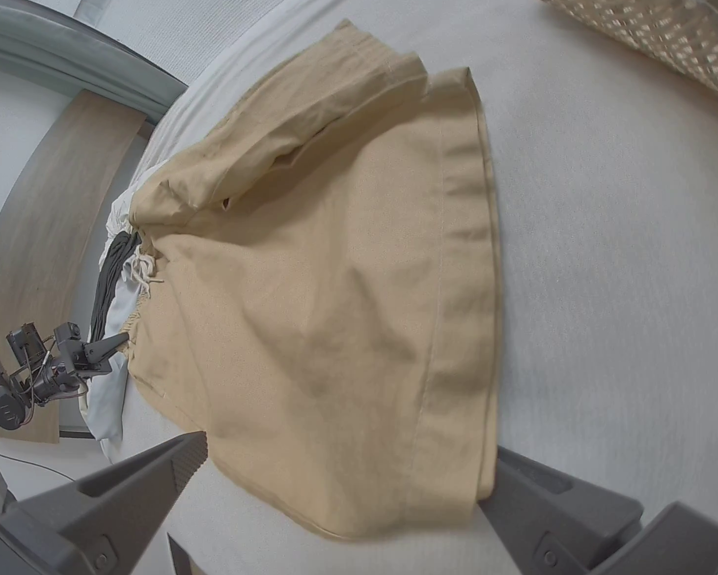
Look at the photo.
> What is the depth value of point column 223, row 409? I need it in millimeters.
135 millimeters
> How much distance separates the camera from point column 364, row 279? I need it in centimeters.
10 centimeters
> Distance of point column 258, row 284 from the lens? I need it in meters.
0.16 meters
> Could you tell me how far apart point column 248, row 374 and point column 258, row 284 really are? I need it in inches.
2 inches
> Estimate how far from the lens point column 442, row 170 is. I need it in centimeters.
12 centimeters
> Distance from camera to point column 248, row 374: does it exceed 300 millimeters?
no
